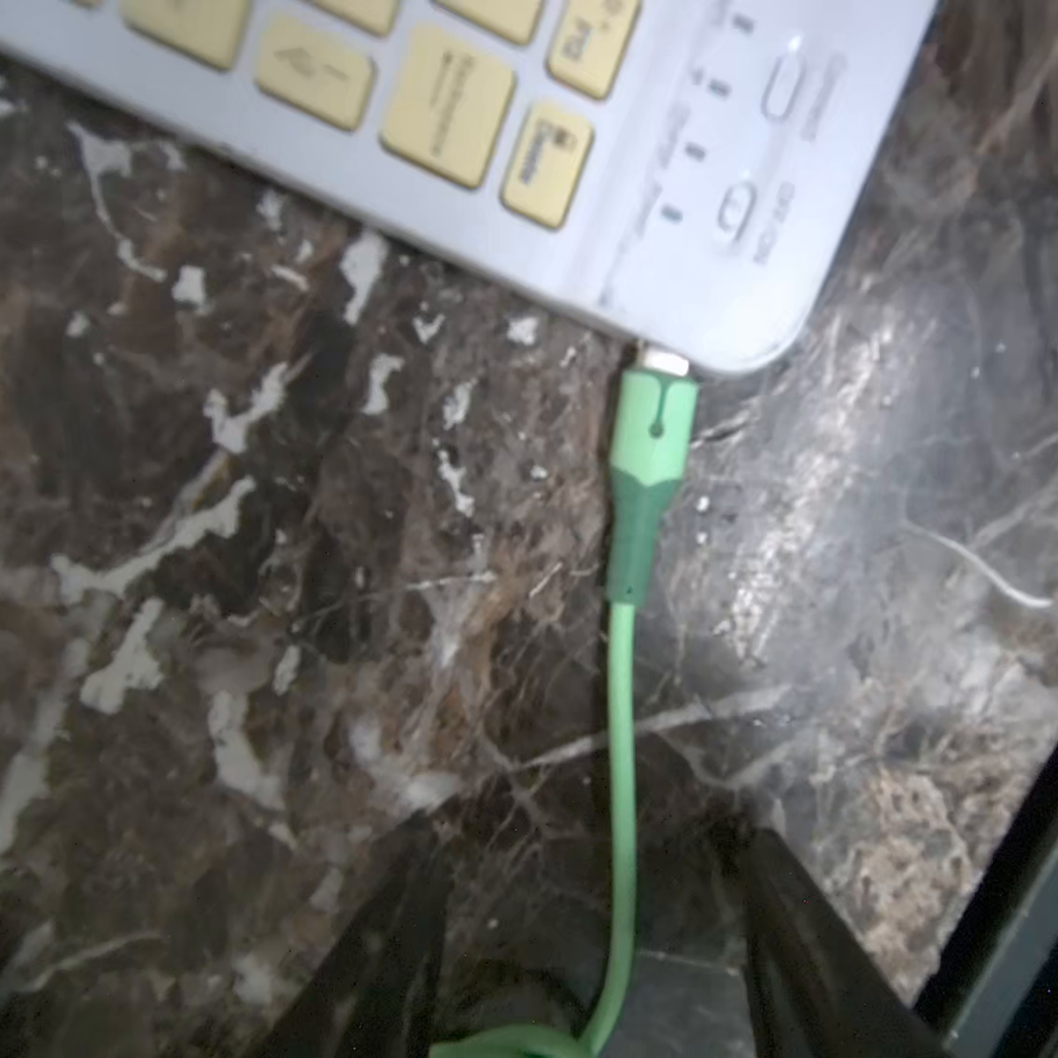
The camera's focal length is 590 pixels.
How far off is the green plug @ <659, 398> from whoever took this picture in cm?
8.3 centimeters

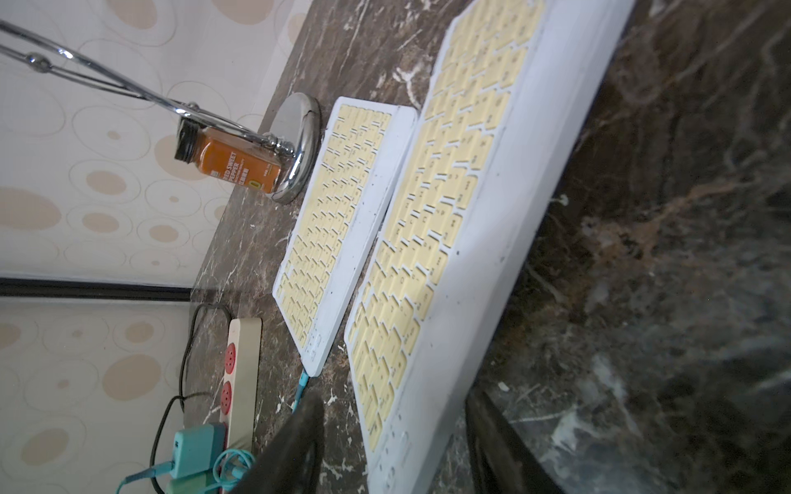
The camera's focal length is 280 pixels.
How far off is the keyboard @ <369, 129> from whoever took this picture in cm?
25.9 centimeters

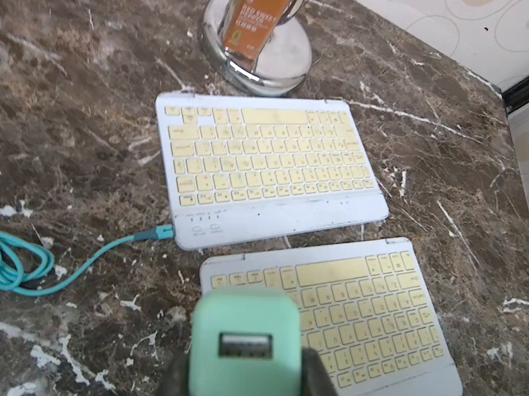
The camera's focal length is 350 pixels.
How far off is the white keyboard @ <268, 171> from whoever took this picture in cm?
35.8 centimeters

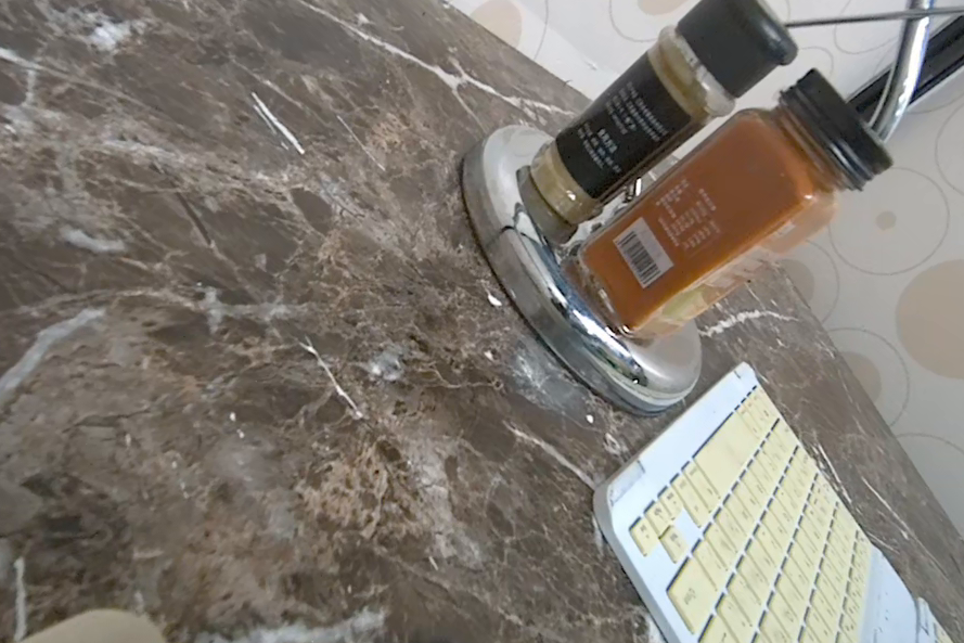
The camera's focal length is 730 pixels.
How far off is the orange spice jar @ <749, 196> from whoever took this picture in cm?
25.8 centimeters

